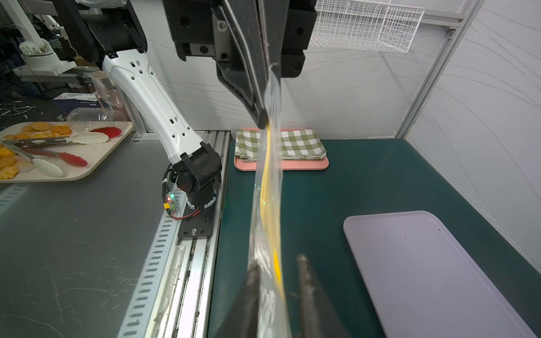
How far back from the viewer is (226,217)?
465mm

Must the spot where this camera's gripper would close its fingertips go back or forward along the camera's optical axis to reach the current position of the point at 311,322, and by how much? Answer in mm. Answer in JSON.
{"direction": "back", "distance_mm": 32}

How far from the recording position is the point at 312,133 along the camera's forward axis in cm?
73.7

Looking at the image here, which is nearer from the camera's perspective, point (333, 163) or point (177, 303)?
point (177, 303)

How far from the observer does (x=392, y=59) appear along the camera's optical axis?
0.65 metres

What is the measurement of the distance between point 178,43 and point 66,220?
524mm

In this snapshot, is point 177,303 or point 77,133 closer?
point 177,303

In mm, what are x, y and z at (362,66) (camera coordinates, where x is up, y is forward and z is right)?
(312, 652, 289)

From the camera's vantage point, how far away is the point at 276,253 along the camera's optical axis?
0.306 ft

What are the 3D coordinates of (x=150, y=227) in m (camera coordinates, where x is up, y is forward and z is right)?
(-0.131, 0.425, -0.286)

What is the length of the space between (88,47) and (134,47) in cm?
6.1

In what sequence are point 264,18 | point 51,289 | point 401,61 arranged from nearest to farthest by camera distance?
point 264,18 < point 51,289 < point 401,61

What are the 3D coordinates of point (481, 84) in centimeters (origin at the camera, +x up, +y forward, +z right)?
(21.9, 55.6, 59.9)

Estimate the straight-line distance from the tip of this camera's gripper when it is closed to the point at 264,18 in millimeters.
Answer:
129

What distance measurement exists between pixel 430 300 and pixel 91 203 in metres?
0.77

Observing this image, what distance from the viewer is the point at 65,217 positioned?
0.42 m

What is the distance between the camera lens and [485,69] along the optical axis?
0.55 m

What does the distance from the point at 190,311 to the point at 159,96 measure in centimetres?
36.2

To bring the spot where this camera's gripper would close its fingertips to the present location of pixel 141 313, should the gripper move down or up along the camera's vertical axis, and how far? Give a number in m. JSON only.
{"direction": "down", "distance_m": 0.181}

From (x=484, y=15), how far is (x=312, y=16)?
78.9 cm

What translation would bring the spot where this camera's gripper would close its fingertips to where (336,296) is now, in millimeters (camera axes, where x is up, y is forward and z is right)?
(-185, 268, 111)

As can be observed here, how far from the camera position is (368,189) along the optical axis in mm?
584

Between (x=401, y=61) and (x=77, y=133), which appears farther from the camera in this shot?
(x=401, y=61)

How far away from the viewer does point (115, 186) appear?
1.624ft

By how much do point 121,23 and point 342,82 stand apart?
2.005 feet

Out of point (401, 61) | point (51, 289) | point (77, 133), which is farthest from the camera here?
point (401, 61)

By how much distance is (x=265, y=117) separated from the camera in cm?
10.6
